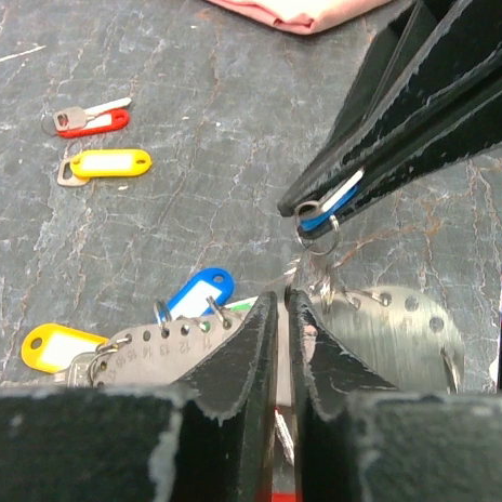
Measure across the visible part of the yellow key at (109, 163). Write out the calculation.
Actual size: about 4.8 cm
Opposite edges: (70, 165), (150, 161)
Size in pixels = sqrt((150 - 70)^2 + (165 - 161)^2) = 80 px
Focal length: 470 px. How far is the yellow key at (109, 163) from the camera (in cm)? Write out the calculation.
Depth = focal length * actual size / size in pixels = 470 * 4.8 / 80 = 28.2 cm
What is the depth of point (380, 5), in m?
0.42
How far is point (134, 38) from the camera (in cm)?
38.5
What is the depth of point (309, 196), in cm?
14.7
